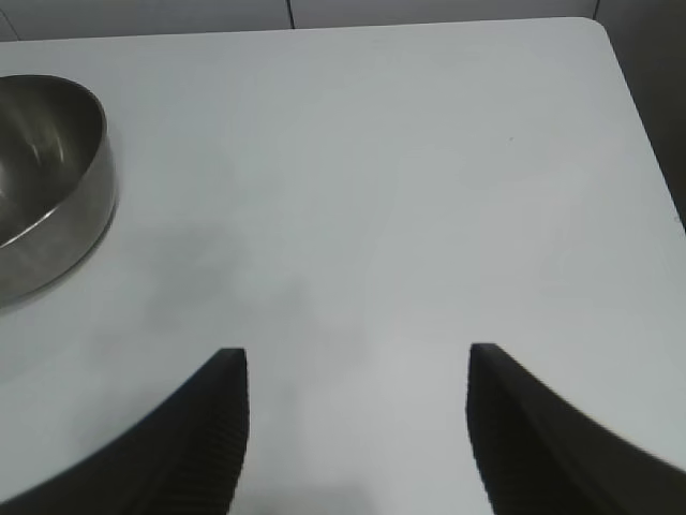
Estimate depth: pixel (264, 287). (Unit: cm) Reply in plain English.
Along the camera's viewing axis, pixel (264, 287) is 41.9 cm out.
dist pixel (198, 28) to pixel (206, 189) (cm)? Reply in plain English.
The distance from pixel (198, 28) to pixel (206, 189) is 34.8 cm.
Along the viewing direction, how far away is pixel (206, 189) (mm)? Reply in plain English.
Looking through the camera, pixel (206, 189) is about 492 mm away.
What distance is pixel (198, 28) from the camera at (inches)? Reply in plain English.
Pixel (198, 28) appears at a camera distance of 29.0 in.
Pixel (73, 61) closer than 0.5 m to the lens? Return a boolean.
false
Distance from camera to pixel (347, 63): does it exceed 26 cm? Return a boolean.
true
